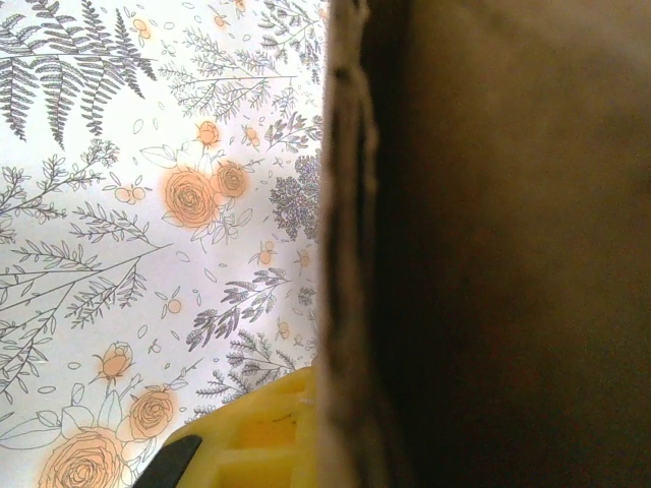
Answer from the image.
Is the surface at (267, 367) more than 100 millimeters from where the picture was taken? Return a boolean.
true
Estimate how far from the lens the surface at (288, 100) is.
387 millimeters
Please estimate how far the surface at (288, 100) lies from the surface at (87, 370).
287 millimeters
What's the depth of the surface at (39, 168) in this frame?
213 millimeters
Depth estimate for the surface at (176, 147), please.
280 millimeters
